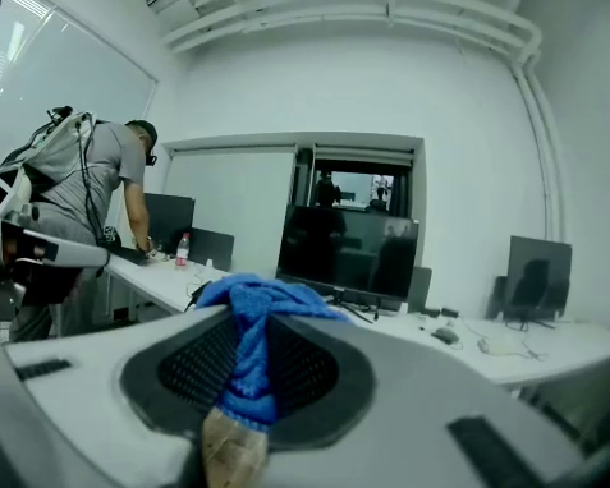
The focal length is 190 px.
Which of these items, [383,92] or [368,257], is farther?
[383,92]

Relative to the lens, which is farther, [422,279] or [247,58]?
[247,58]

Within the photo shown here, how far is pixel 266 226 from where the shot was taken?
1374 mm

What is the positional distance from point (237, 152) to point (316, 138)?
26.17 inches

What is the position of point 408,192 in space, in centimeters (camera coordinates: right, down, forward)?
(74.7, -34.1, 132.7)

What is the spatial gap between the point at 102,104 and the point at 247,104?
1203 millimetres

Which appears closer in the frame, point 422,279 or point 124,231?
point 422,279

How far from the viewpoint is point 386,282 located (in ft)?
2.91

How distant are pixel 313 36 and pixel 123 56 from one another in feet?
5.64

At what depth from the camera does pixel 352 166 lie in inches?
55.70

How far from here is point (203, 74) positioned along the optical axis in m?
1.33

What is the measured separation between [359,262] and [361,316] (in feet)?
0.80

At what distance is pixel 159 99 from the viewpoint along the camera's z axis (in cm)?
118.1

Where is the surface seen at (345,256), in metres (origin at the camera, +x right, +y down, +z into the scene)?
(0.187, 0.057, 0.909)

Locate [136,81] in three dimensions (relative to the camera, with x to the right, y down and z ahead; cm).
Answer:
(-139.3, -140.4, 88.4)

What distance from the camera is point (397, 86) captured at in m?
1.09

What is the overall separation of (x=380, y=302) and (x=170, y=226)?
139.0 centimetres

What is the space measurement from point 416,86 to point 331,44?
79.2 cm

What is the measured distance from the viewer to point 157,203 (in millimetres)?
1139

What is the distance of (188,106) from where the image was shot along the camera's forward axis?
1.34 metres

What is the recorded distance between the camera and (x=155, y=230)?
3.847 feet
